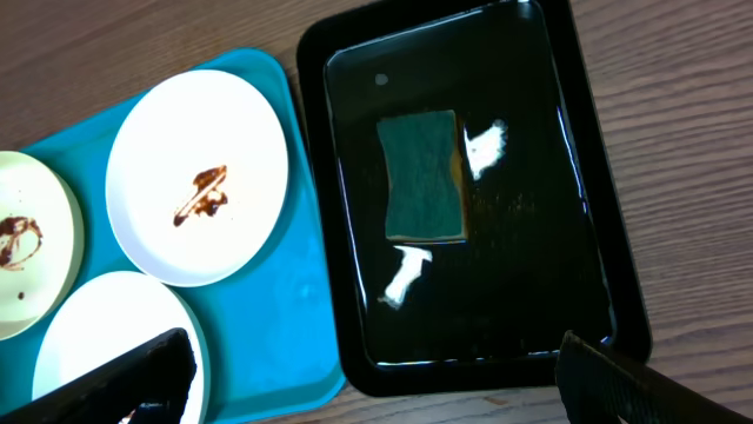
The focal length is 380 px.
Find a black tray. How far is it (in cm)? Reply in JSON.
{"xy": [530, 283], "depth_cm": 26.2}
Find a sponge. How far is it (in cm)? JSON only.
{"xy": [422, 177], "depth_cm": 26.9}
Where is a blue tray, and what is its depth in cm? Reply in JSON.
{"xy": [272, 307], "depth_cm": 31.5}
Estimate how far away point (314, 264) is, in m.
0.31
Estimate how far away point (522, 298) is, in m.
0.26
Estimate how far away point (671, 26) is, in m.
0.25
